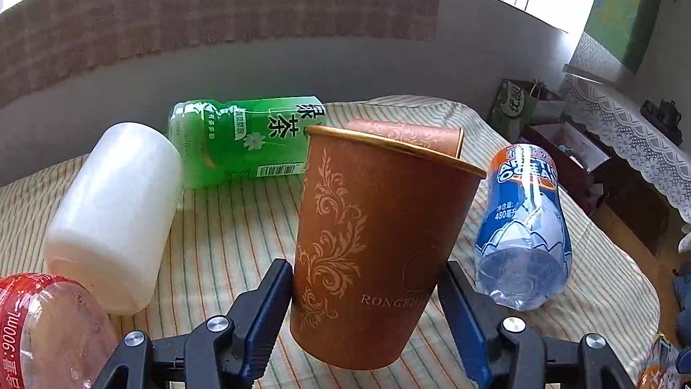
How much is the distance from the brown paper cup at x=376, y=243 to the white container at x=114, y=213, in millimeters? 120 millimeters
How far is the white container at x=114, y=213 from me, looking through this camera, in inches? 4.1 inches
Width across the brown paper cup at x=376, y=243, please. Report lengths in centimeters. 5.3 centimeters
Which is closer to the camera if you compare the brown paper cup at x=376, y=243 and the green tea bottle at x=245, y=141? The brown paper cup
